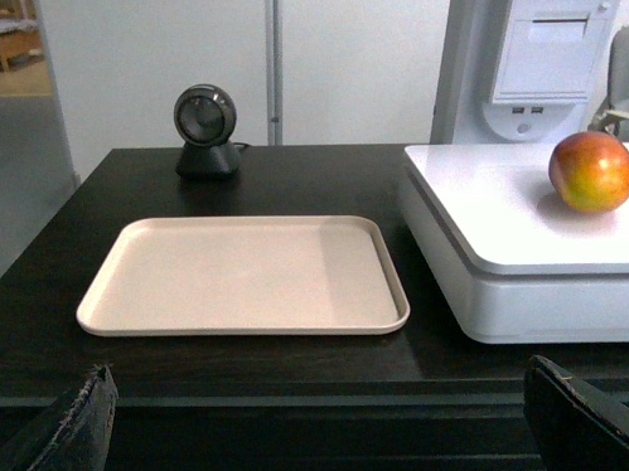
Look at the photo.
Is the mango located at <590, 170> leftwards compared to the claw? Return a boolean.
False
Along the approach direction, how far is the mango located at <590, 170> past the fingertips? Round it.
0.32 m
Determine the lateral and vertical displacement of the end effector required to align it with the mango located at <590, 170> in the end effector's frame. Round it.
0.26 m to the right, 0.07 m down
